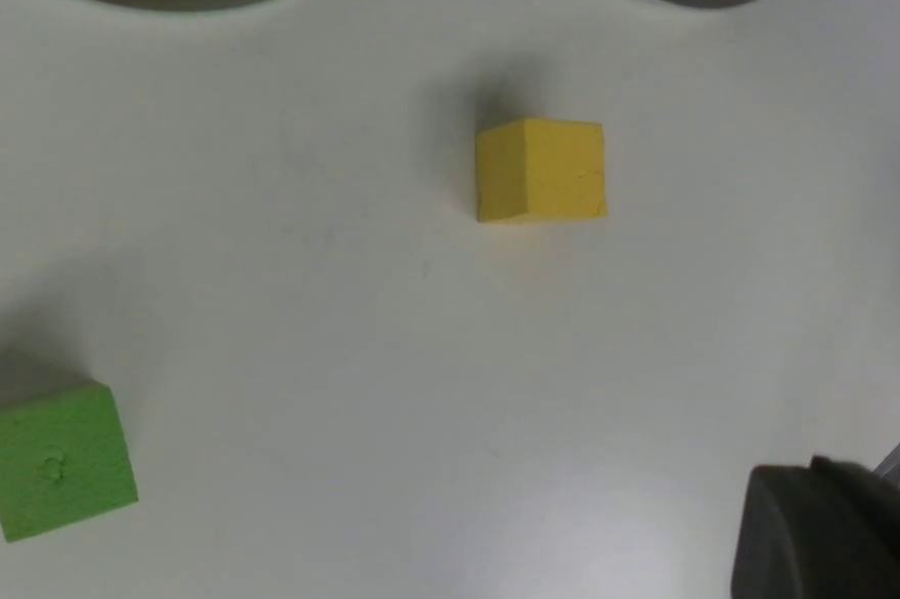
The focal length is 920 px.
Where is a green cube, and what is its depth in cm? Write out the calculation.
Position in the image: (53, 444)
Endpoints: (40, 397), (74, 522)
Apparent size = √((74 - 40)² + (522 - 397)²) = 130 px
True size ≈ 3.5 cm
Distance = focal length · true size / apparent size = 920 · 3.5 / 130 = 24.8 cm
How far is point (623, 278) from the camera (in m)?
0.386
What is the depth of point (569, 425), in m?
0.369
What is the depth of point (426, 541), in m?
0.336
